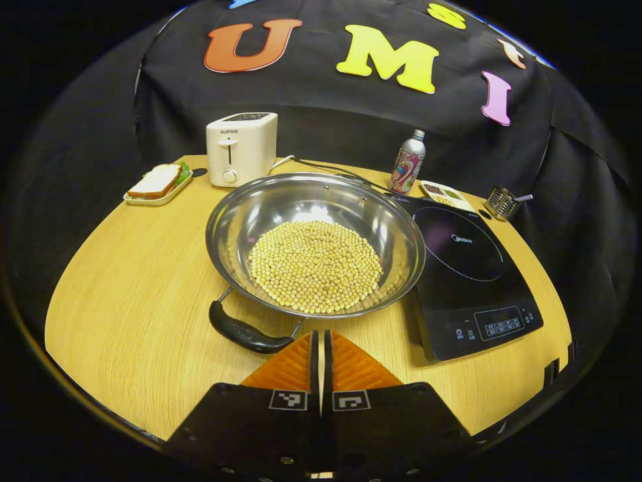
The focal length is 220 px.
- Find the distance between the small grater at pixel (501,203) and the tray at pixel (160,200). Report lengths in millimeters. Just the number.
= 847
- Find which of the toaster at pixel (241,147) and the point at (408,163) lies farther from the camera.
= point at (408,163)
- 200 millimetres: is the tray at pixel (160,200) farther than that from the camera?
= yes
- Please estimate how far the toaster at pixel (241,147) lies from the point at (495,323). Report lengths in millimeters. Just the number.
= 500
